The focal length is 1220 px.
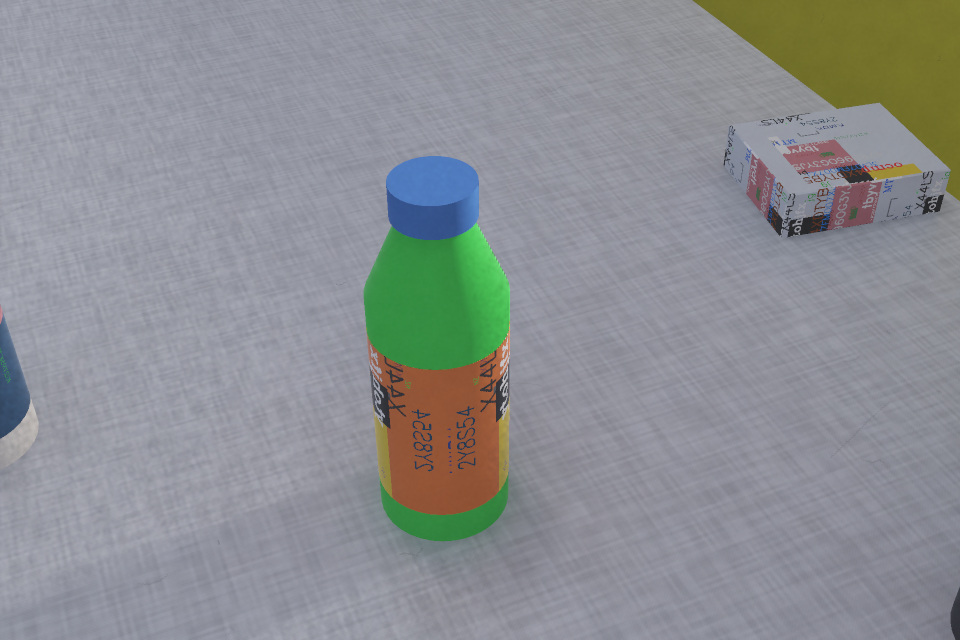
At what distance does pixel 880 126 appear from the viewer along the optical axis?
0.652m

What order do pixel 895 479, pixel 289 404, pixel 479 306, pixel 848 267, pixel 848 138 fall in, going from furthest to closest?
pixel 848 138, pixel 848 267, pixel 289 404, pixel 895 479, pixel 479 306

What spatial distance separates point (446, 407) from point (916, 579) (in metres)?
0.187

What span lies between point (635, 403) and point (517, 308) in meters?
0.083

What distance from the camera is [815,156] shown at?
2.064 ft

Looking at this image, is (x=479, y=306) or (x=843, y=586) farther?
(x=843, y=586)

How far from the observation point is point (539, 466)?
0.496 metres

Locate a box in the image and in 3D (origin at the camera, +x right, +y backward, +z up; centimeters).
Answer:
(834, 169), at (18.0, -61.9, 7.6)

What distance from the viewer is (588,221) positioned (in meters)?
0.632

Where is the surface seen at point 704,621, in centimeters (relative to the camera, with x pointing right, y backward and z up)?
(8.0, -43.6, -10.8)

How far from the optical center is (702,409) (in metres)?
0.521

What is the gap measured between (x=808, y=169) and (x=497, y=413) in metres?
0.266

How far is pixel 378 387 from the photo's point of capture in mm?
432

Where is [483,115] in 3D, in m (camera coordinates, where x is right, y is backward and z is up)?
(0.002, -0.719, 0.121)

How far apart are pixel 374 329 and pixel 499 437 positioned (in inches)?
2.66

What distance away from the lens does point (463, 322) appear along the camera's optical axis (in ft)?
1.320

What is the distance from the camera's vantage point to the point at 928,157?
0.627m

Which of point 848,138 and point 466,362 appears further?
point 848,138
